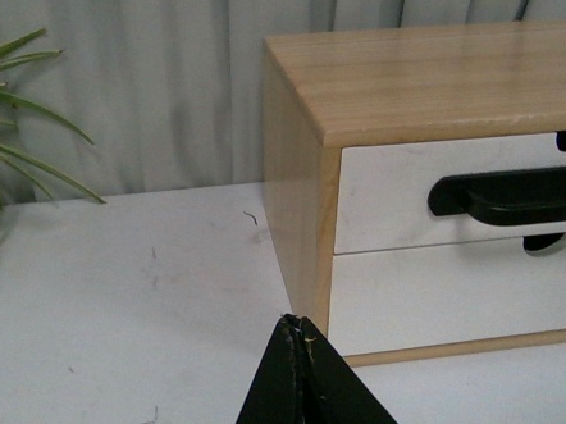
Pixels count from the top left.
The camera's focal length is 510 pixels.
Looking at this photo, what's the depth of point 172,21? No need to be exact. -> From where the picture was taken, point 172,21 is about 55 cm away.
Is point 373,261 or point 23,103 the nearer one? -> Of the two, point 373,261 and point 23,103, the one nearest the camera is point 373,261.
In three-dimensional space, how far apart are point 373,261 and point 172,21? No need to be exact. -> The distance from point 373,261 to point 172,21 is 36 cm.
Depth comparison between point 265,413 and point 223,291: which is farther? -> Of point 265,413 and point 223,291, the more distant from the viewpoint is point 223,291.
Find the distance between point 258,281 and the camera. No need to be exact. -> The depth of point 258,281 is 51 cm.
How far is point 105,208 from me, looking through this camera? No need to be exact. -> Point 105,208 is at a depth of 63 cm.
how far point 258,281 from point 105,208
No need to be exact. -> The real-world distance between point 258,281 and point 105,208 is approximately 24 cm.
